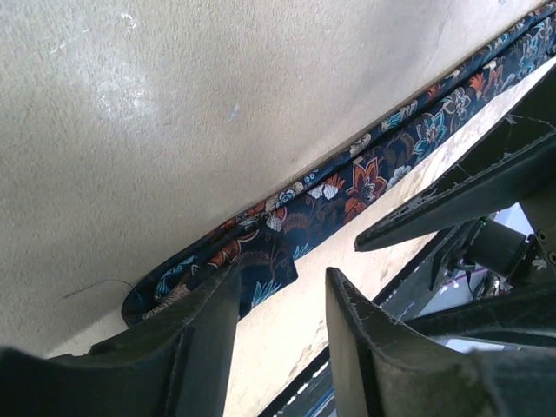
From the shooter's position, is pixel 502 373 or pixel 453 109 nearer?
pixel 502 373

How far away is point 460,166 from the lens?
126 millimetres

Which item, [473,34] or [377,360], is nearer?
[377,360]

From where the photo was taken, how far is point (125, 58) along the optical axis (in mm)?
101

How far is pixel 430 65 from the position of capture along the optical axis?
0.724 ft

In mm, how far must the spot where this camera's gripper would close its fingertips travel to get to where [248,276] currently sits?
16

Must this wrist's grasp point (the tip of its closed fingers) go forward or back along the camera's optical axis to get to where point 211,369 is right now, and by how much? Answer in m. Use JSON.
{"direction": "back", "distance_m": 0.051}

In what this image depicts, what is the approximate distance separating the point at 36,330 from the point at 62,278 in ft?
0.06

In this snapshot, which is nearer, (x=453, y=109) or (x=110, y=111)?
(x=110, y=111)

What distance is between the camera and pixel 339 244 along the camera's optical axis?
0.24m

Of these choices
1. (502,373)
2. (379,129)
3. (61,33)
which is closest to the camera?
(502,373)

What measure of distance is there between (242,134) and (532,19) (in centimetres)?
31.0

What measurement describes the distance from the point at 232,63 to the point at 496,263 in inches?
18.24

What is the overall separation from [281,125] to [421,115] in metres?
0.11

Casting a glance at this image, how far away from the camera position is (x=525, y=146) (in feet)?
0.37

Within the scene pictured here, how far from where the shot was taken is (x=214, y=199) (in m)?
0.15

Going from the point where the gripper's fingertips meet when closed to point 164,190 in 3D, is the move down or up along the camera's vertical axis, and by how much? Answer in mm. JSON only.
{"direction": "up", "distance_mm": 31}

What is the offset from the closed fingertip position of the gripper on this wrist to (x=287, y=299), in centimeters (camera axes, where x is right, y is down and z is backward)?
(0.5, 3.0, -8.0)

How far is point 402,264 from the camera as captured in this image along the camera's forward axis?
0.37 metres

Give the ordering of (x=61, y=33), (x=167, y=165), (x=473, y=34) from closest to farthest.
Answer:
(x=61, y=33) → (x=167, y=165) → (x=473, y=34)

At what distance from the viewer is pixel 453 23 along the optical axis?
21.7cm

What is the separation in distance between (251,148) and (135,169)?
0.05 m

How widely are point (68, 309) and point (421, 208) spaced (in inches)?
4.88

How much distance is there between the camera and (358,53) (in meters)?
0.17

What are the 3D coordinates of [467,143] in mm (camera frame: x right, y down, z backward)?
(177, -60, -338)

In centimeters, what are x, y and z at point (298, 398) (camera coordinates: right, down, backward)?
(1.8, 16.1, -31.6)

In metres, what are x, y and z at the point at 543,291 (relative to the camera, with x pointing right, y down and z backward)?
(0.080, 0.025, -0.107)
